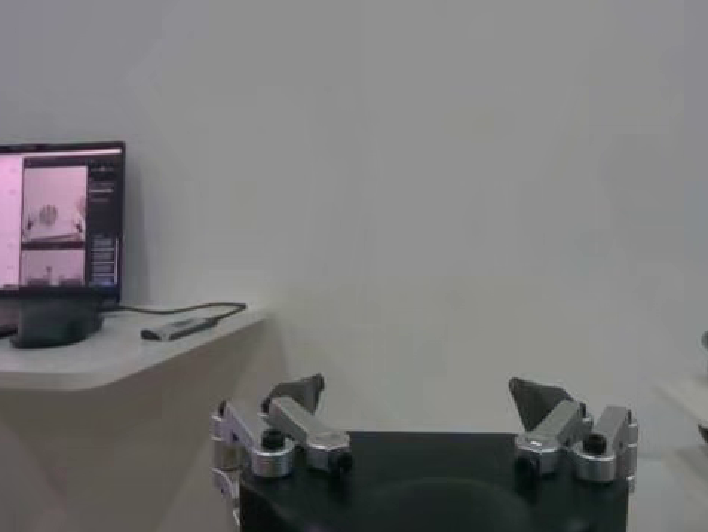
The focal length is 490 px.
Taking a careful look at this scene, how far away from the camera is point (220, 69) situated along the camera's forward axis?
0.74 m

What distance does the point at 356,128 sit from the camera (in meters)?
0.69

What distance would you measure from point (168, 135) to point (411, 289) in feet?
1.43

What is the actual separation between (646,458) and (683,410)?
14.56 inches

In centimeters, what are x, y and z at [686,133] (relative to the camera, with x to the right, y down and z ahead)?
(42.7, -17.1, 58.4)

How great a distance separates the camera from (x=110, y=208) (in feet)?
2.51

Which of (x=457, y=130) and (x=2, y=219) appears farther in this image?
(x=2, y=219)

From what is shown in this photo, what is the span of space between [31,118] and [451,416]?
80.8 cm

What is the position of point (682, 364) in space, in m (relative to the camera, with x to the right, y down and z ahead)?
(0.433, 0.130, 0.601)

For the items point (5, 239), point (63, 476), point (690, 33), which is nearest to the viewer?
point (690, 33)

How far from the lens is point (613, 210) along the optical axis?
2.007ft

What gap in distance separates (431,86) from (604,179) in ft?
0.87

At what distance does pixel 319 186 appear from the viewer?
2.334 feet

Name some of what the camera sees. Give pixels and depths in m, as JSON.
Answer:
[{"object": "laptop", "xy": [20, 214], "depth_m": 0.795}]

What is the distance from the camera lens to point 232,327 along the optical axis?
2.052ft

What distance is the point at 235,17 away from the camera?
0.73m

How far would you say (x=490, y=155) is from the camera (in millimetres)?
648

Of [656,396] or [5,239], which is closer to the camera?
[656,396]
